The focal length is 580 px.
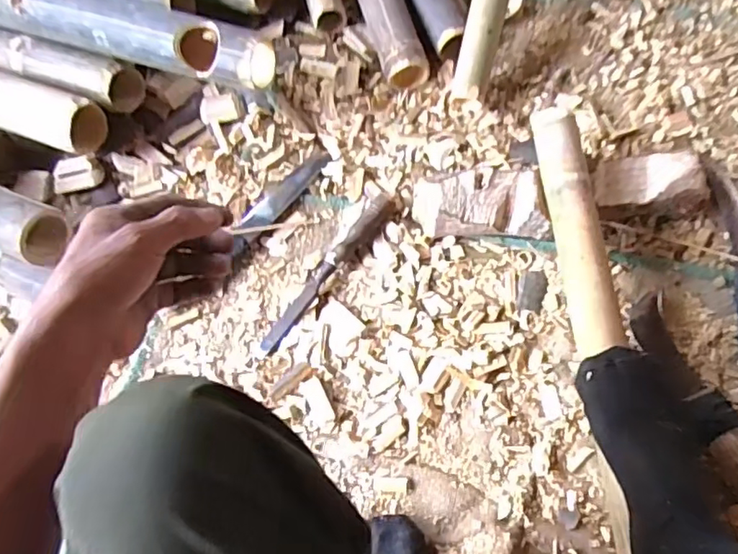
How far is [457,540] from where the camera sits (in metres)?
0.584

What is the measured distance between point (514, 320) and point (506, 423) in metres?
0.119

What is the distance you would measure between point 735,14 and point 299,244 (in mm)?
689

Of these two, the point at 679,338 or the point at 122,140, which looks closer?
the point at 679,338

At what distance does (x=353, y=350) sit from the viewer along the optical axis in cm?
67.0

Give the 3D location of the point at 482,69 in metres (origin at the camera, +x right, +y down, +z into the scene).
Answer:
(0.147, -0.263, 0.721)

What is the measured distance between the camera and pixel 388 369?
659 millimetres

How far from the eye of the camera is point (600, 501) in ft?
1.912

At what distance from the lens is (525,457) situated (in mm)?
606

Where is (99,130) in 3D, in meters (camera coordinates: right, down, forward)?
(-0.332, -0.184, 0.770)

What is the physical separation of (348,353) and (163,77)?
47.2cm

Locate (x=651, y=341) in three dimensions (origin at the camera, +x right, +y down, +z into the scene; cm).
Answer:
(32.3, 7.3, 62.2)

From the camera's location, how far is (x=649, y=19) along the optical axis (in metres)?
0.768

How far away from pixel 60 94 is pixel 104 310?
1.763 ft

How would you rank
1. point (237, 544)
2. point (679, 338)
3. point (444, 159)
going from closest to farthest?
point (237, 544) < point (679, 338) < point (444, 159)

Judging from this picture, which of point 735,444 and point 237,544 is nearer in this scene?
point 237,544

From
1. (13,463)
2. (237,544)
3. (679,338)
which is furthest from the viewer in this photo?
(679,338)

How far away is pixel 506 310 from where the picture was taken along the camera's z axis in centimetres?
66.6

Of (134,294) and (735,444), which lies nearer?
(134,294)

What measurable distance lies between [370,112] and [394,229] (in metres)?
0.177

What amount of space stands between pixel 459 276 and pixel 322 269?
0.166 m

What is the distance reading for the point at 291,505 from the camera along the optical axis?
0.303 metres

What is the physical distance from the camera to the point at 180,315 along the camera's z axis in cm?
71.2
